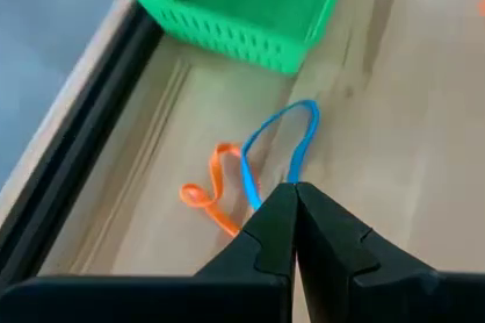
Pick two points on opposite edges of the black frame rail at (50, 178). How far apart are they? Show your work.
True span ~ 2.5 cm
Opposite edges: (35, 170), (77, 194)
Span in pixels = sqrt((77 - 35)**2 + (194 - 170)**2) = 48 px
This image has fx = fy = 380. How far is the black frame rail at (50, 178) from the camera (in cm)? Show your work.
Depth = focal length * true span / span in pixels = 380 * 2.5 / 48 = 19.8 cm
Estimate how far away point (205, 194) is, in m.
0.21
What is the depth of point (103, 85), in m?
0.22
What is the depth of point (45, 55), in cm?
122.8
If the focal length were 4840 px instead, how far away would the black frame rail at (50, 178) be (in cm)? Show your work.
Depth = focal length * true span / span in pixels = 4840 * 2.5 / 48 = 252.1 cm
